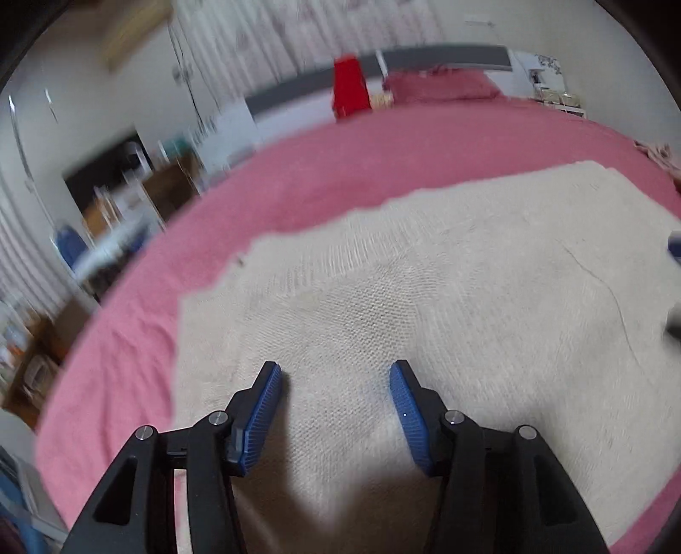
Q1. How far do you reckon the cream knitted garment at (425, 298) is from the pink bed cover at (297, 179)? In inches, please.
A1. 14.8

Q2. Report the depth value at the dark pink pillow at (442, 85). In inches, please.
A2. 42.2

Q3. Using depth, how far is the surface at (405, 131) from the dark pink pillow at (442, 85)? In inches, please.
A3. 44.7

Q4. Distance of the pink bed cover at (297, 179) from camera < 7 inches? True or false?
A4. False.

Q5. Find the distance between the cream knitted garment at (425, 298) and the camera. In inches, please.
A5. 5.0

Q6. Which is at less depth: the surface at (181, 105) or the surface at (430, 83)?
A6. surface at (430, 83)

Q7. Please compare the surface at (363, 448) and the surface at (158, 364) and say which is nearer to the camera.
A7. surface at (363, 448)

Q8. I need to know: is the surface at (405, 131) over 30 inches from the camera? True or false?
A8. False.

